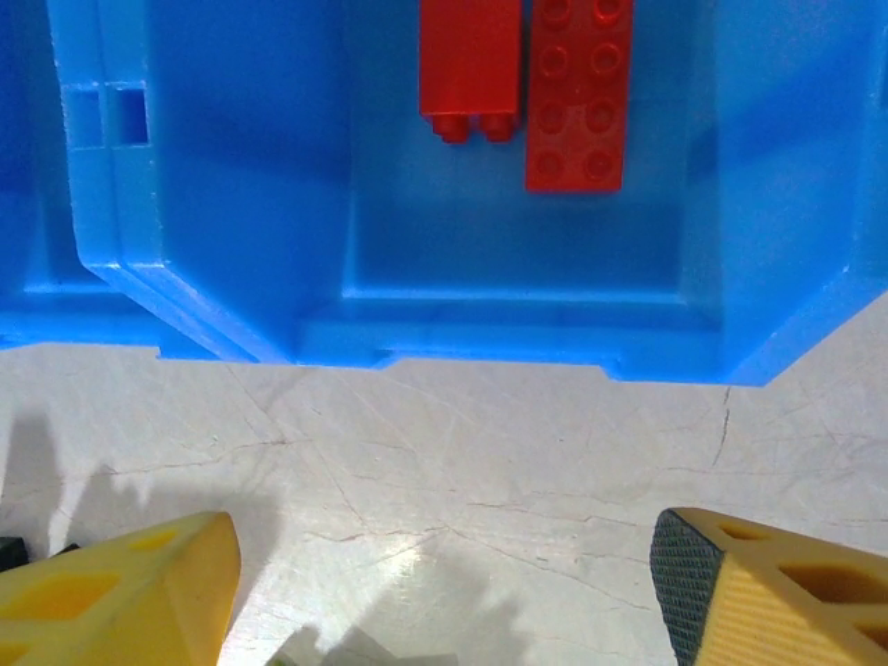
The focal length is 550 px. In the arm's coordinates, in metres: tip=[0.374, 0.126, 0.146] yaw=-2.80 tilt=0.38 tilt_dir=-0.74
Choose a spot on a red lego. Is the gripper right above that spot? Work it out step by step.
Red lego: pixel (580, 38)
Spot straight below the gripper: (504, 379)
Gap right in the image ≈ 0.027 m
Gap up in the image ≈ 0.118 m
Image right, in the arm's axes = (cos(yaw), sin(yaw)) = (cos(-2.80), sin(-2.80)) = (-0.942, -0.335)
Image up, in the arm's axes = (-sin(yaw), cos(yaw)) = (0.335, -0.942)
Move = gap right × image right + gap up × image up = 0.027 × (-0.942, -0.335) + 0.118 × (0.335, -0.942) = (0.014, -0.120) m
Goal = tip + move = (0.374, 0.126) + (0.014, -0.120) = (0.388, 0.006) m
Distance to move = √(0.014² + (-0.120)²) = 0.121 m
Lined up (within 0.02 m)? 0.121 ≥ 0.02, so no
